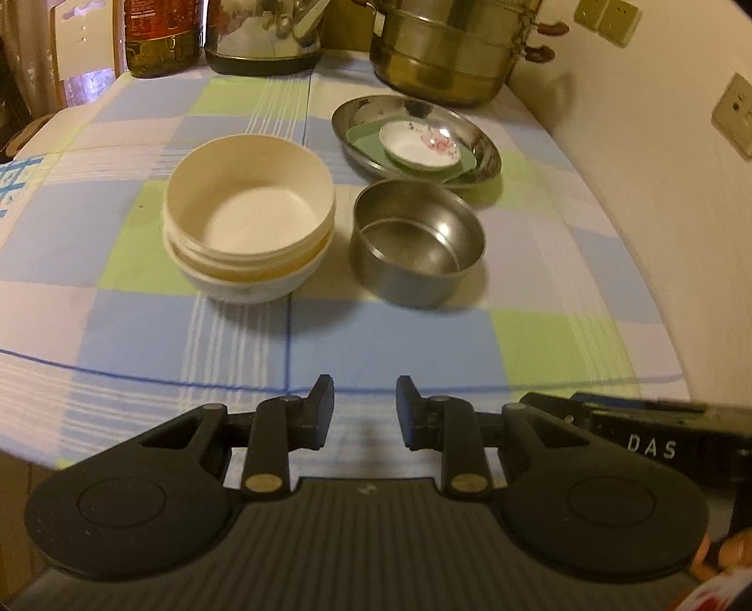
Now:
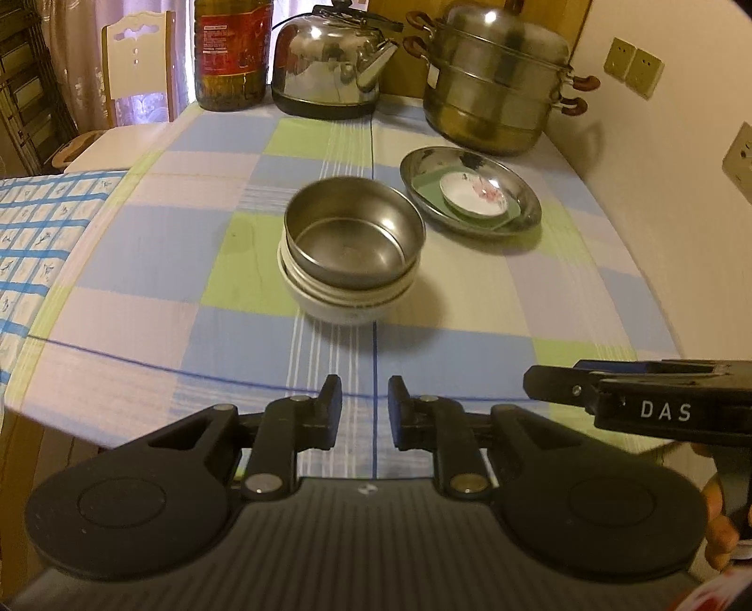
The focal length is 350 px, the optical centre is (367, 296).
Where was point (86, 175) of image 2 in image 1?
[32, 160]
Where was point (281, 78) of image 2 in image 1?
[214, 38]
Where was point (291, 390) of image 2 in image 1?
[188, 386]
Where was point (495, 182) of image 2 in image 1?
[445, 131]
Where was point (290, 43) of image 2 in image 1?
[222, 0]
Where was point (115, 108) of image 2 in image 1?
[65, 89]
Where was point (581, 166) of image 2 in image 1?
[548, 120]
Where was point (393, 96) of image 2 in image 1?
[338, 50]
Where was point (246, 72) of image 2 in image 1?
[175, 34]
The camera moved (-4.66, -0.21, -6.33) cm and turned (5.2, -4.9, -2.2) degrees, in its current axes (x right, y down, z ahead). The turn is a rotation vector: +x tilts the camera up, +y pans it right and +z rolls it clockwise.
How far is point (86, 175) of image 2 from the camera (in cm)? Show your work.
Match in image 1: (32, 160)
Lens distortion: too large to triangulate
Estimated depth ≈ 86.0 cm
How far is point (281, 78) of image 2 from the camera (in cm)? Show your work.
Match in image 1: (214, 38)
Lens distortion: too large to triangulate
Estimated depth ≈ 57.1 cm
